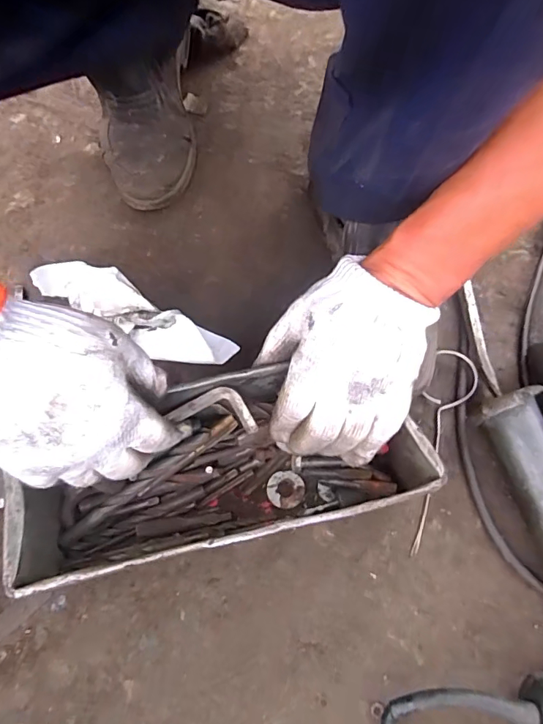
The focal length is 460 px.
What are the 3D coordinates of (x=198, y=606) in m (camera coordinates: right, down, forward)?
(-0.062, 0.207, 0.379)

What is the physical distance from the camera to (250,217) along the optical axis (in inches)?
20.82

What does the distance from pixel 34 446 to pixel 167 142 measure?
1.258 ft

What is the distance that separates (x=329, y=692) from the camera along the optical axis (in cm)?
35.6

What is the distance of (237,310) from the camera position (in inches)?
19.57

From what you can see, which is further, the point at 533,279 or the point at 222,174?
the point at 222,174

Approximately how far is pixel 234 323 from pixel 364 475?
208 mm

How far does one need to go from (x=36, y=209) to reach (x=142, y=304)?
20.0cm

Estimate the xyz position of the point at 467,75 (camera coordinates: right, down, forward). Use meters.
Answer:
(0.095, -0.138, 0.231)

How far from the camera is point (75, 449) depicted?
0.26 meters

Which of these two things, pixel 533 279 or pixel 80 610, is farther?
pixel 533 279

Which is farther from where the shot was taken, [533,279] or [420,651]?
[533,279]

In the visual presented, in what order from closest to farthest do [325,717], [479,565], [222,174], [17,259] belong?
[325,717] → [479,565] → [17,259] → [222,174]

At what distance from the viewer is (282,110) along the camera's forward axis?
59.1cm

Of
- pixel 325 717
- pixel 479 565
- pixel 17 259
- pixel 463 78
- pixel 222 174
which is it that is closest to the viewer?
pixel 463 78

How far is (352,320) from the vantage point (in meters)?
0.32

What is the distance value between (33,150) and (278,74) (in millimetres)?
321

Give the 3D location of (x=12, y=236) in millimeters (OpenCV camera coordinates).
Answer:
(-283, -136, 502)

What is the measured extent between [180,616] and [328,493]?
0.538 ft

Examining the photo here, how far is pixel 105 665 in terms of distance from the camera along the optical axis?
1.184 ft

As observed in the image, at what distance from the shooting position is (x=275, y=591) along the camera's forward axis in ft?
1.27

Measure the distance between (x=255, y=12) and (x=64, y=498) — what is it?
669 mm

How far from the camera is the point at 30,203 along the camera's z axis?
521mm
